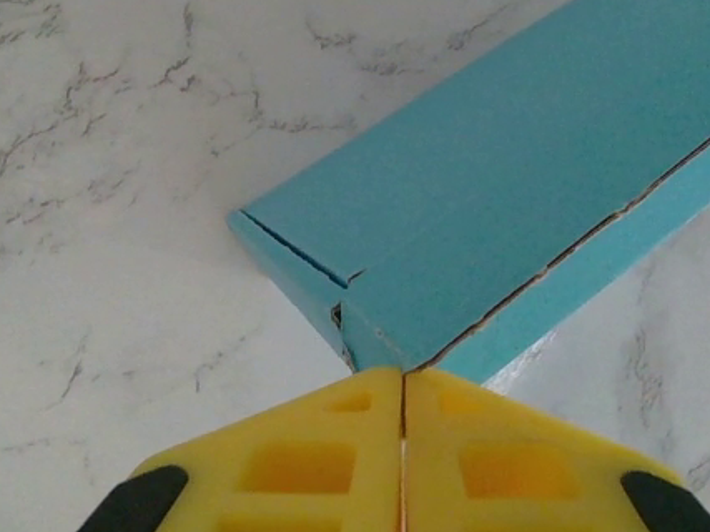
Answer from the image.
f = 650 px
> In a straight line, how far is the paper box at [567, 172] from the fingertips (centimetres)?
approximately 5.8 cm
